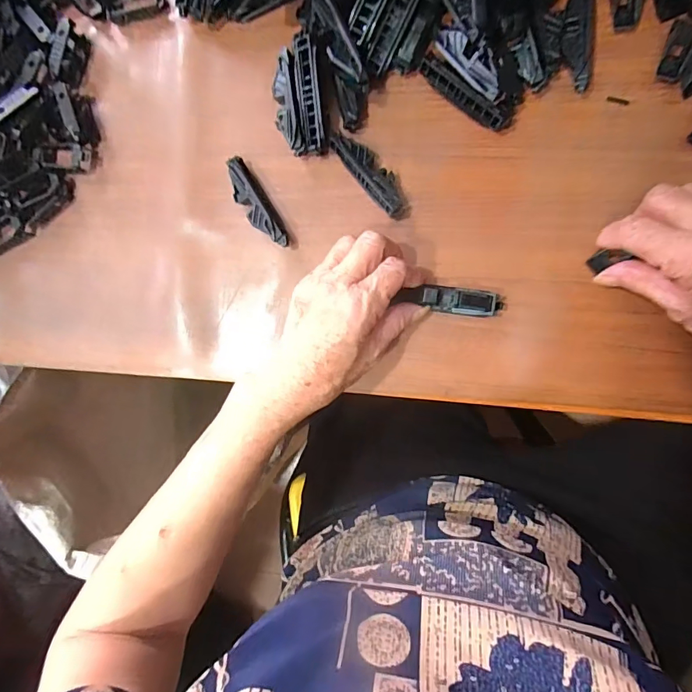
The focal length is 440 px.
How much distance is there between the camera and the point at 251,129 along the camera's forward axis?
1.178ft

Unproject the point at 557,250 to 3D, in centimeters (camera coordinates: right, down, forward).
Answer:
(15.3, -6.9, 31.7)

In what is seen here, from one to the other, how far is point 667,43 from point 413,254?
0.22m

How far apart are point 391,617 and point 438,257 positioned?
24.0 cm

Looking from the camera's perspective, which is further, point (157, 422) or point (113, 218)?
point (157, 422)

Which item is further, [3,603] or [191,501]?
[3,603]

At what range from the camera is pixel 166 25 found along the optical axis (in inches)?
14.41

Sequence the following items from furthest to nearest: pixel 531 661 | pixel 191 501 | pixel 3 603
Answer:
pixel 3 603, pixel 191 501, pixel 531 661

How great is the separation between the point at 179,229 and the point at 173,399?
0.35 metres

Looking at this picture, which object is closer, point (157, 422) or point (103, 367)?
point (103, 367)

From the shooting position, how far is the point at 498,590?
27.1 centimetres

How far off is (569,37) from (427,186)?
0.442 feet

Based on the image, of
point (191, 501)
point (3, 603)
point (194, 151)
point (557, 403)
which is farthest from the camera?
point (3, 603)

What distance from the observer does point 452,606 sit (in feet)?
0.82

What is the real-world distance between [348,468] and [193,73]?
14.96 inches

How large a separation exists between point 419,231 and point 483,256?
0.05 m

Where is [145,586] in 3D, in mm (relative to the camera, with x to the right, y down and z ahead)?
(-129, 154, 281)

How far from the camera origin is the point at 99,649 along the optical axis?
0.874ft

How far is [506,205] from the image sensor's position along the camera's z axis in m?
0.32

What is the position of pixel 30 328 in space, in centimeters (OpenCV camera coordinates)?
(-27.3, -1.5, 37.9)

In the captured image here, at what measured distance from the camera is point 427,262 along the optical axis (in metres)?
0.33

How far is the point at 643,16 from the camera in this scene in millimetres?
306

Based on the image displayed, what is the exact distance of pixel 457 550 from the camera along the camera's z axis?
0.30 m
